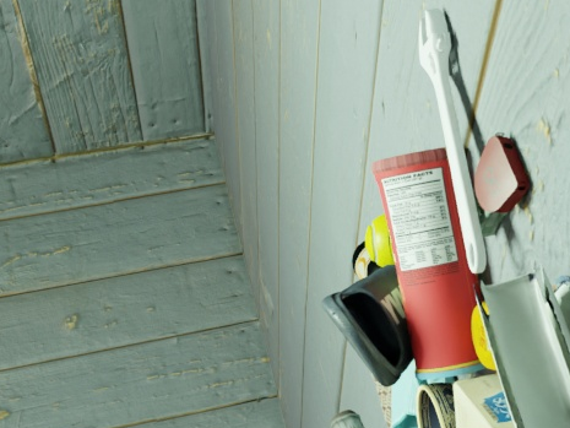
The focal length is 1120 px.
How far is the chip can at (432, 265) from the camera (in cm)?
109.1
